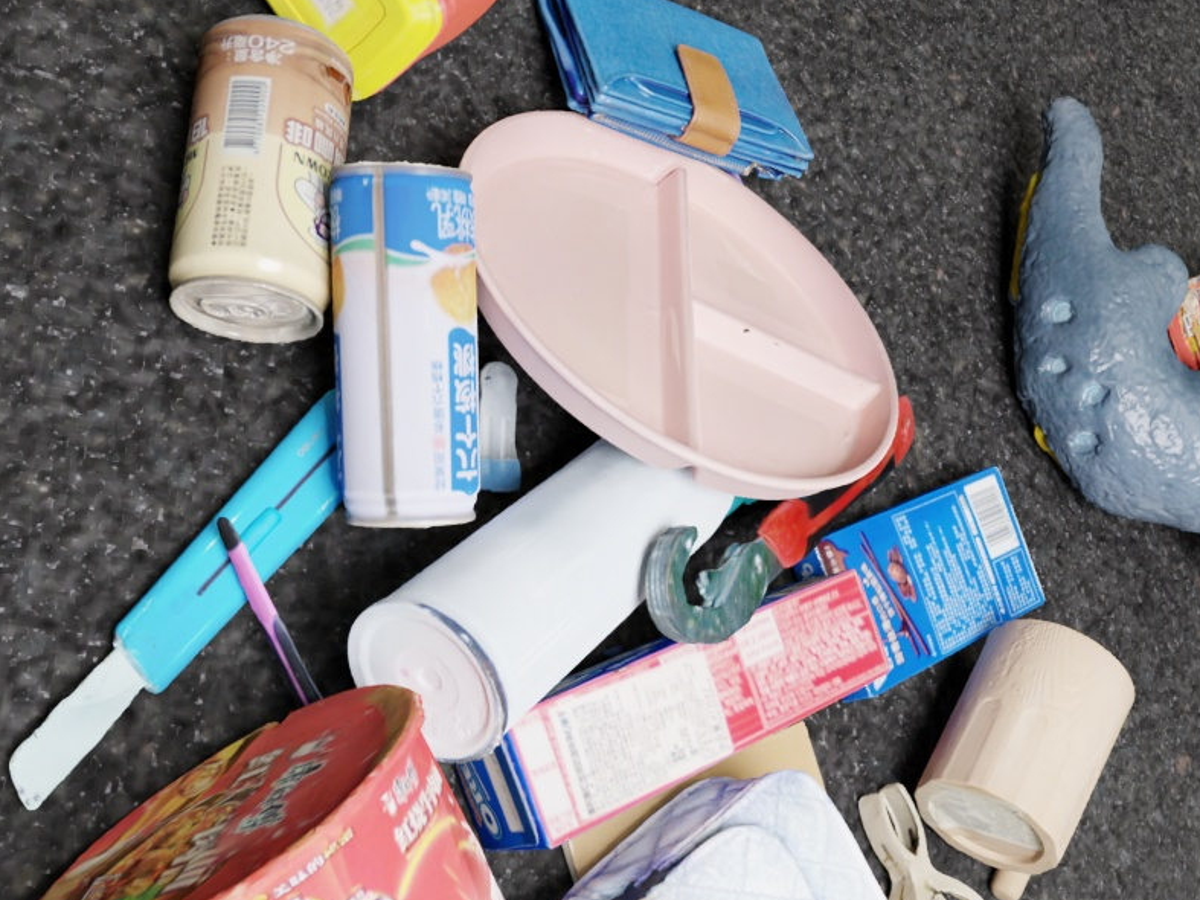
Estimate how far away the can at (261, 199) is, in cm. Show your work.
Opposite edges: (279, 17), (242, 340)
Actual span across the line of sight ≈ 12.7 cm
Span in the image = sqrt((279 - 242)^2 + (340 - 17)^2) = 325 px
Focal length ≈ 1400 px
Depth = focal length * actual span / span in the image = 1400 * 12.7 / 325 = 54.7 cm
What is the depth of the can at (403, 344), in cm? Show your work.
Opposite edges: (401, 161), (412, 527)
Actual span across the line of sight ≈ 14.0 cm
Span in the image = sqrt((412 - 401)^2 + (527 - 161)^2) = 366 px
Depth = focal length * actual span / span in the image = 1400 * 14.0 / 366 = 53.6 cm
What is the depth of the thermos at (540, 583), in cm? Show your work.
Opposite edges: (437, 758), (718, 489)
Actual span across the line of sight ≈ 16.1 cm
Span in the image = sqrt((718 - 437)^2 + (758 - 489)^2) = 389 px
Depth = focal length * actual span / span in the image = 1400 * 16.1 / 389 = 57.9 cm
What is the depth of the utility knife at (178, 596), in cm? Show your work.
Opposite edges: (336, 442), (16, 797)
Actual span across the line of sight ≈ 17.7 cm
Span in the image = sqrt((336 - 16)^2 + (797 - 442)^2) = 478 px
Depth = focal length * actual span / span in the image = 1400 * 17.7 / 478 = 51.8 cm
